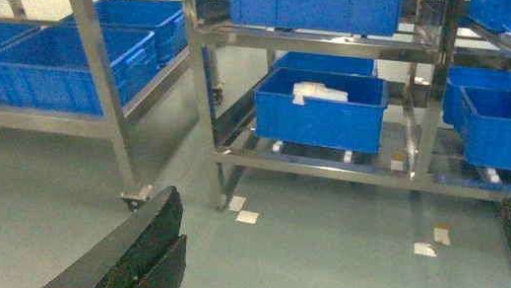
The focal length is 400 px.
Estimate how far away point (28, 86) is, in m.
1.240
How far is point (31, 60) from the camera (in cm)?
142.5
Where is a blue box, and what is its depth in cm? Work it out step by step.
Position in the image: (329, 123)
Edges: (256, 100), (382, 116)
Apparent span = sqrt((382 - 256)**2 + (116 - 100)**2) = 127 px
Actual span ~ 40.7 cm
Depth = focal length * actual span / apparent span = 400 * 40.7 / 127 = 128.2 cm
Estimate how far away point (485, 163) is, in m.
1.250
